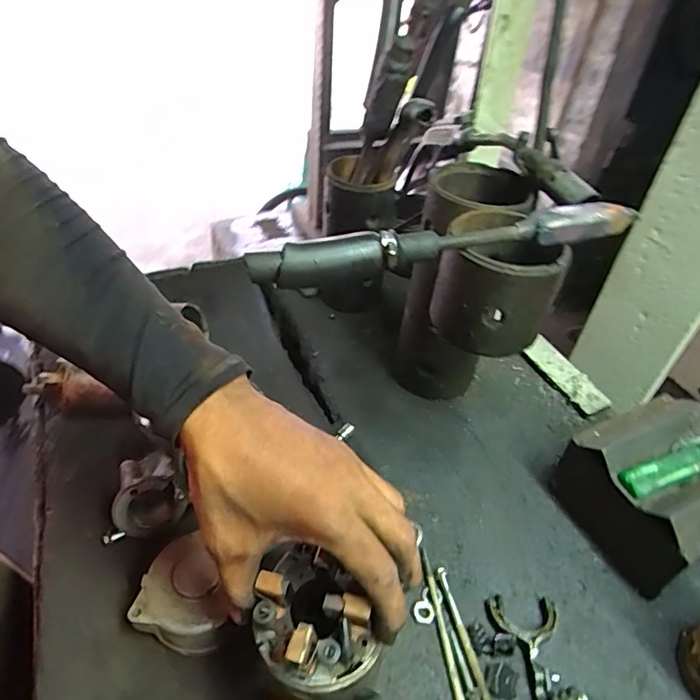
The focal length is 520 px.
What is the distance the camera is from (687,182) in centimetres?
56.6

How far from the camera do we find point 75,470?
0.481 meters

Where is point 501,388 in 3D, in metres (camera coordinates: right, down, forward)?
(0.171, 0.044, 0.584)

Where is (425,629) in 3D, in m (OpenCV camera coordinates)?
(0.057, 0.210, 0.389)

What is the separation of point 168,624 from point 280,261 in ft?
0.856

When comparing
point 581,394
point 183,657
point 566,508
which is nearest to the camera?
point 183,657

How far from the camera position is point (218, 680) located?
14.31 inches

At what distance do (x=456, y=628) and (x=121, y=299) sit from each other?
0.328 m

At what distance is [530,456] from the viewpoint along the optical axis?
51.3 centimetres

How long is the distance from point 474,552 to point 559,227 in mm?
269

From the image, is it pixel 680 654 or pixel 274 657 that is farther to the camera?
pixel 680 654

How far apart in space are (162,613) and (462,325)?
0.976 feet

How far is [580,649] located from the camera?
383mm

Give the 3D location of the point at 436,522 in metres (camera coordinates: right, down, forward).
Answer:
(0.076, 0.152, 0.454)

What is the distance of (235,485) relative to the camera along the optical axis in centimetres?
26.8

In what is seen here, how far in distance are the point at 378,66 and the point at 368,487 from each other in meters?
0.371

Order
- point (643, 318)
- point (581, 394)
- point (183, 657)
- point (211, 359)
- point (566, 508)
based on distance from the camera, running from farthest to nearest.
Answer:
point (643, 318), point (581, 394), point (566, 508), point (183, 657), point (211, 359)

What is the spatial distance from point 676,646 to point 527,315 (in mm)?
277

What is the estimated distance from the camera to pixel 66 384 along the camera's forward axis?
1.649 feet

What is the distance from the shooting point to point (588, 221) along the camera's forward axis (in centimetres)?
36.4

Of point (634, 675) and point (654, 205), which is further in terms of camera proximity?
point (654, 205)

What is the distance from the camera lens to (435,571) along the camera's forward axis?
1.359 feet

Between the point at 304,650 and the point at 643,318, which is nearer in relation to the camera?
the point at 304,650
